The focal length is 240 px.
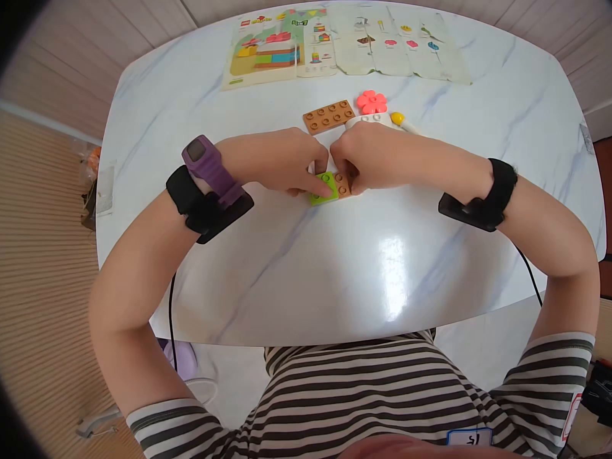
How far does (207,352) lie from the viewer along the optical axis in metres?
1.069

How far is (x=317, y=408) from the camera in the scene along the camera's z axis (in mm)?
178

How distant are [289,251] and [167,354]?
1069mm

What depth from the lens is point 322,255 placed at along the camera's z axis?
0.287 meters

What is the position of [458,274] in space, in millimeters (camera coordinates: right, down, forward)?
(206, 61, 268)

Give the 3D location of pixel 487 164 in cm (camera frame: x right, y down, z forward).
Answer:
(14.5, -5.3, 14.3)

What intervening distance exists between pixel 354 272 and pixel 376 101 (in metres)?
0.225

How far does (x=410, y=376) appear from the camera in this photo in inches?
7.67

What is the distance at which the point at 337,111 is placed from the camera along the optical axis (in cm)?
27.7

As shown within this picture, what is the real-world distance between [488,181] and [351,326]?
0.231m

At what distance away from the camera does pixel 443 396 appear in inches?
6.18

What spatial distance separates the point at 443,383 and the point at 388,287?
139 mm

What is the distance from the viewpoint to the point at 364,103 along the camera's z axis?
0.270 meters

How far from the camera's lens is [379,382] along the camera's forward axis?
0.200 metres

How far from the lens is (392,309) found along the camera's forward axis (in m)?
0.275

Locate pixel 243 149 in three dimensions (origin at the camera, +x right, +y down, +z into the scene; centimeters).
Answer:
(-5.2, -6.4, 17.9)
